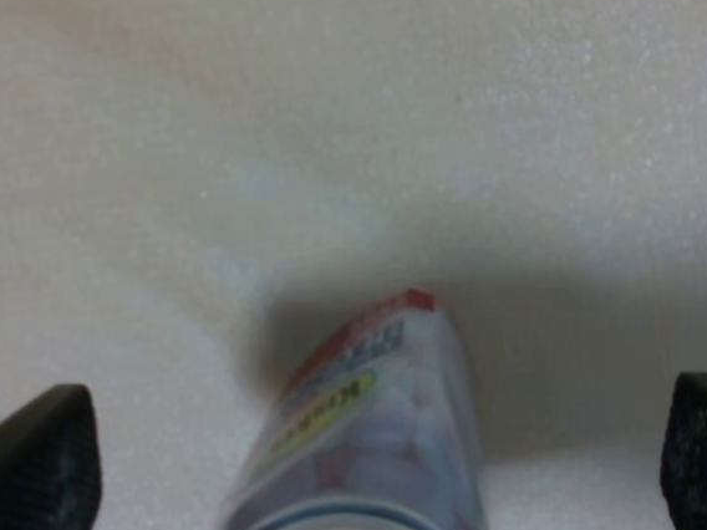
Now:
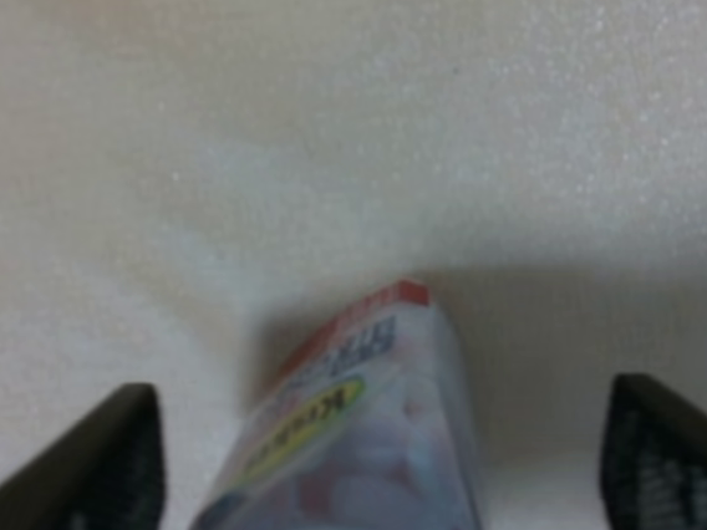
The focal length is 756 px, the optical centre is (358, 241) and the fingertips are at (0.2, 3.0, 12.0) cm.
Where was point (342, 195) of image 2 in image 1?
[353, 211]
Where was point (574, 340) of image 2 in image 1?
[569, 345]
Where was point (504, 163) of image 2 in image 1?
[502, 182]
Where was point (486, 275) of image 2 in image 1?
[486, 284]
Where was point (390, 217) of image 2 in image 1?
[398, 230]
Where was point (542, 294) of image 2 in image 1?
[538, 301]
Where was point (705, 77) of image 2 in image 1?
[684, 104]
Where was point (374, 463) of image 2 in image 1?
[386, 444]
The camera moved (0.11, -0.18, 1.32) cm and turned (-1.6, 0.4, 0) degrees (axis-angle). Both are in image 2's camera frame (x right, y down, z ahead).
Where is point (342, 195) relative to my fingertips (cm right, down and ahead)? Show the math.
In image 1: (353, 211)
Lens distortion: small
Without the rotation = (353, 211) rotated by (1.6, -0.4, 0) degrees = (348, 190)
Shift in x = 348 - 342 = 6 px, too small to triangulate
Estimated depth: about 14.2 cm
Right of the camera = (x - centre x) * depth / focal length = (342 - 358) * 14.2 / 756 = -0.3 cm
Down from the camera = (y - centre y) * depth / focal length = (195 - 241) * 14.2 / 756 = -0.9 cm
From the fingertips = (right, down, depth) - fingertips = (-0.3, -0.9, 14.2) - (0.2, 3.0, 12.0) = (-0.5, -3.9, 2.2) cm
Would the fingertips close on that exact spot? no
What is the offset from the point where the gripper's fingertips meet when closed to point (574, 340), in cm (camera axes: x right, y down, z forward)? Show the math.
In image 1: (569, 345)
Lens distortion: small
Without the rotation = (569, 345) rotated by (1.6, -0.4, 0) degrees = (563, 323)
Shift in y = 323 - 340 = -17 px
Pixels from centre = 323 - 241 = 82 px
Depth = (focal length * move down - pixels from centre * move ahead) / shift = (756 * (-0.18) - 82 * 1.32) / (-17) = (-136.08 - 108.24) / (-17) = -244.32 / (-17) = 14.4 cm
Right of the camera = (x - centre x) * depth / focal length = (574 - 358) * 14.4 / 756 = 4.1 cm
Down from the camera = (y - centre y) * depth / focal length = (340 - 241) * 14.4 / 756 = 1.9 cm
From the fingertips = (right, down, depth) - fingertips = (4.1, 1.9, 14.4) - (0.2, 3.0, 12.0) = (3.9, -1.1, 2.4) cm
Would the fingertips close on that exact spot? no
